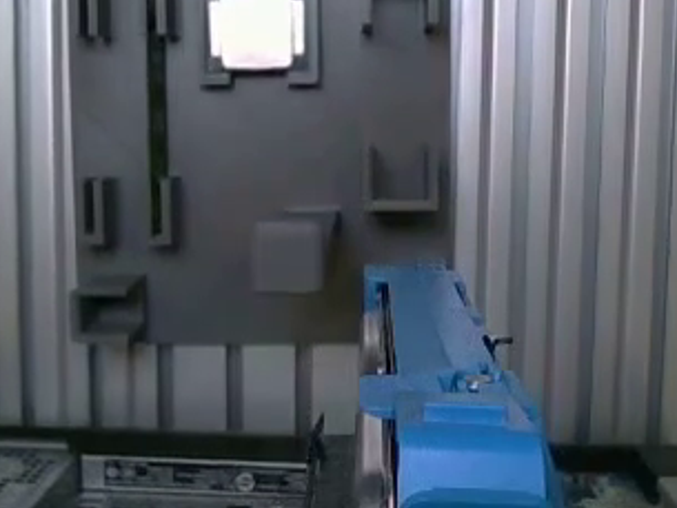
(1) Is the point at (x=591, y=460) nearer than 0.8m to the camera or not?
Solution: yes
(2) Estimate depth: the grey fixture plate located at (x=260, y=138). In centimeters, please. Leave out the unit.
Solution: 47.0
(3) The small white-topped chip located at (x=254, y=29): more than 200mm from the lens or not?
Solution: yes
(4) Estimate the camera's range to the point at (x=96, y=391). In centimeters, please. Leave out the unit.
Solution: 49.9
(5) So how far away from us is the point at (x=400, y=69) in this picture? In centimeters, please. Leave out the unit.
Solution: 46.4
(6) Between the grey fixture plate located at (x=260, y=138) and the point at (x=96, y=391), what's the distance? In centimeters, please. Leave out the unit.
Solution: 17.0
